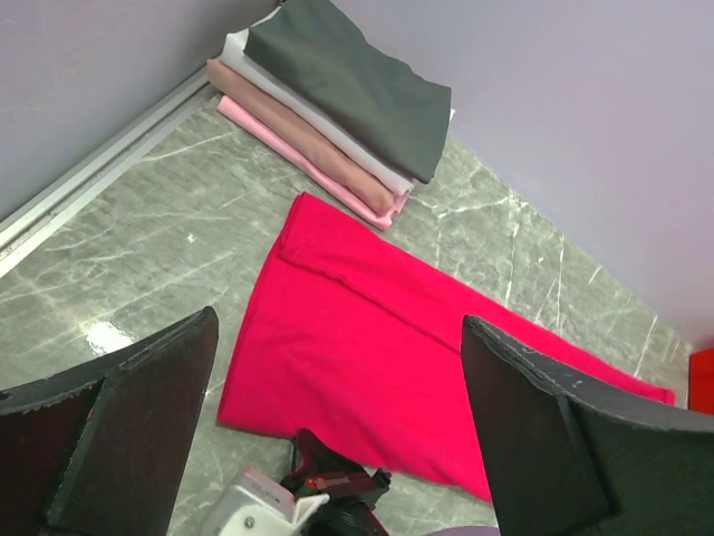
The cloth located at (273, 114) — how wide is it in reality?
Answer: 3.2 centimeters wide.
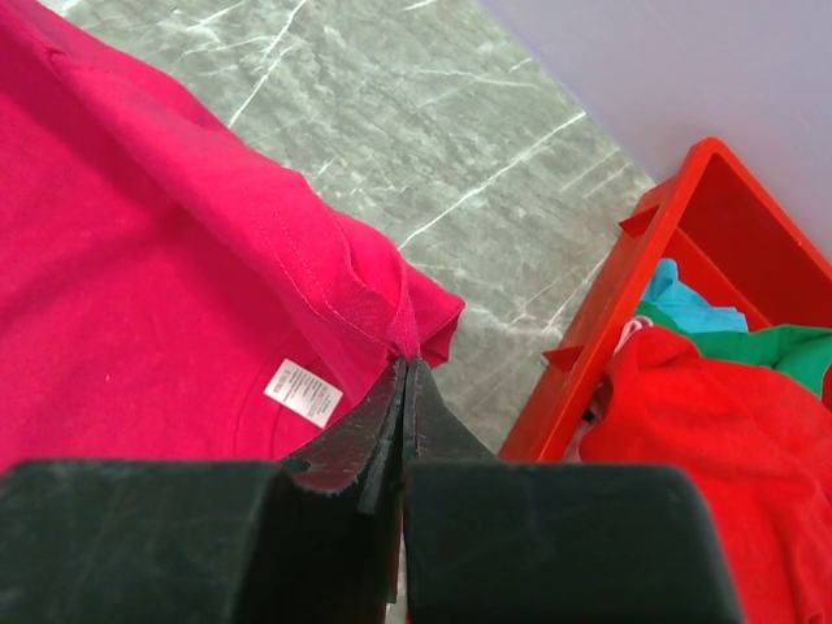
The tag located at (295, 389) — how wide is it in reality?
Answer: 2.4 centimeters wide.
